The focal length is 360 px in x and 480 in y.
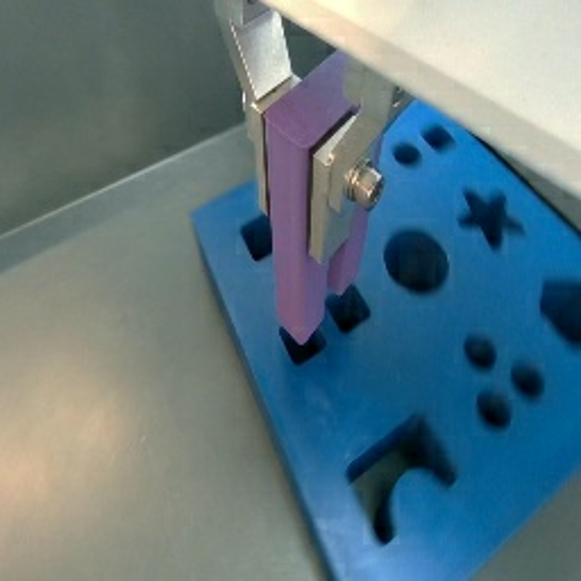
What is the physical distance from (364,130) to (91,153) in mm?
313

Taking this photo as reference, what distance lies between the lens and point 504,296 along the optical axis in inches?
8.75

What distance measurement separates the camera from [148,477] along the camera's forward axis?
8.99 inches

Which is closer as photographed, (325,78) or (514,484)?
(325,78)

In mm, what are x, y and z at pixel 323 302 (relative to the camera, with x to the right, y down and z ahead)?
(21, 5, 190)

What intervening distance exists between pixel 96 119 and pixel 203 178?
0.101m

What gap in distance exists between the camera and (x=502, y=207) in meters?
0.260

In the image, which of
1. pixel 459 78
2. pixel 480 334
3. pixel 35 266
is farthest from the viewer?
pixel 35 266

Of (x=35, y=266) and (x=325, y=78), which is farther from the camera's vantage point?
(x=35, y=266)

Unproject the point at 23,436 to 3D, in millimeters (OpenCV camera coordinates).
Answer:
(-180, 76, 242)

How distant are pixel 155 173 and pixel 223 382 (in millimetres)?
192

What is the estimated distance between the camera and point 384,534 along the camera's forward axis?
7.03 inches

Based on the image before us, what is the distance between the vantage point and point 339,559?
163mm

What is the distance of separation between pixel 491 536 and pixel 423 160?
0.202m

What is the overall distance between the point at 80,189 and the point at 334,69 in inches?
11.88

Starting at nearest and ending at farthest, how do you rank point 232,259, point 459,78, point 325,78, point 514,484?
1. point 459,78
2. point 325,78
3. point 514,484
4. point 232,259

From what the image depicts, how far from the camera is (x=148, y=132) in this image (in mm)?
346

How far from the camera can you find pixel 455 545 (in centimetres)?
16.4

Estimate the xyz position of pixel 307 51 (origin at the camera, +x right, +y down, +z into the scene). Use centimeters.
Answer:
(2.5, -19.4, 38.0)

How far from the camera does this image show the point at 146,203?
13.34 inches

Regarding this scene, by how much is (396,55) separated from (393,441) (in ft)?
0.563

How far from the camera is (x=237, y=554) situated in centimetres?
20.8

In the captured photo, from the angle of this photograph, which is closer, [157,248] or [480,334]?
[480,334]
